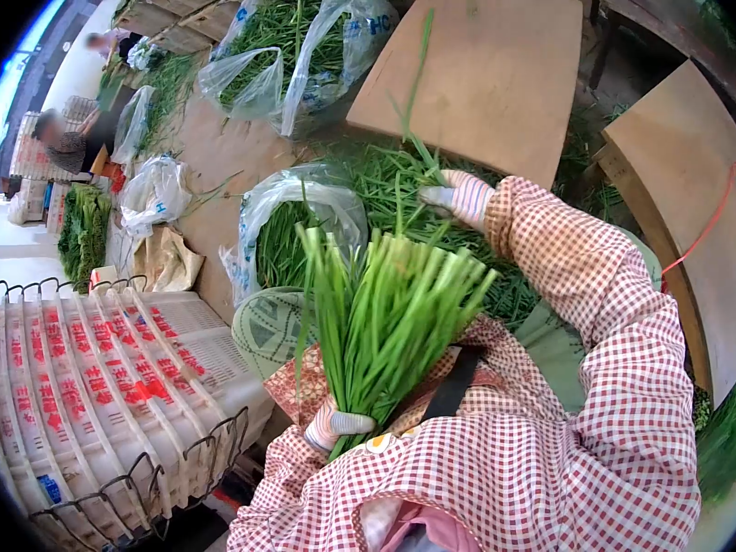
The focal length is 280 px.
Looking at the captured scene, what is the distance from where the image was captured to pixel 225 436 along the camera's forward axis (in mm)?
599

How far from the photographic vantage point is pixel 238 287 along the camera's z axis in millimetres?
823

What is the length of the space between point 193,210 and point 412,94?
114.2 cm

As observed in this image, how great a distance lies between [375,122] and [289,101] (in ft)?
1.017

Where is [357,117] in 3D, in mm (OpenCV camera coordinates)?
(-22, -268, 425)

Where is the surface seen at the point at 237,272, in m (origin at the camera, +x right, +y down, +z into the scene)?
(-0.413, -0.012, 0.831)

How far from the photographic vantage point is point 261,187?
2.678ft

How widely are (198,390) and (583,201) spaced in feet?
3.875

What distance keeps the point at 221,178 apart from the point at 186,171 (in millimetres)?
330

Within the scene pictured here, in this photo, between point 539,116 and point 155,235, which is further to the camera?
point 155,235

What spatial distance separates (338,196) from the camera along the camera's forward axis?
0.665 m

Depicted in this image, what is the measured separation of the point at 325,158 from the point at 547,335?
0.797 m

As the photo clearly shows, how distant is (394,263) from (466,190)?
0.119 metres

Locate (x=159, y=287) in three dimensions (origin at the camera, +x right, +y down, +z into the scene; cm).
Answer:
(-95.0, 4.9, 102.7)

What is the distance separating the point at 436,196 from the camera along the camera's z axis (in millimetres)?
324

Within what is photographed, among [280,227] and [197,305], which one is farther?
[197,305]

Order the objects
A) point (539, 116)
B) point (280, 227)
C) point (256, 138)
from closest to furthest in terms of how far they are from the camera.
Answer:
point (539, 116) < point (280, 227) < point (256, 138)

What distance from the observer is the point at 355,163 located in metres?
0.792

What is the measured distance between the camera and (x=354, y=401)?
31.6cm

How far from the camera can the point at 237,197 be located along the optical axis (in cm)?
100.1

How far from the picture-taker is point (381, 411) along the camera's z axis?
31.2 centimetres

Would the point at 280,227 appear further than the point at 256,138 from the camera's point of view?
No

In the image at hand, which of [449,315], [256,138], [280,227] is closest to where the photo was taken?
[449,315]
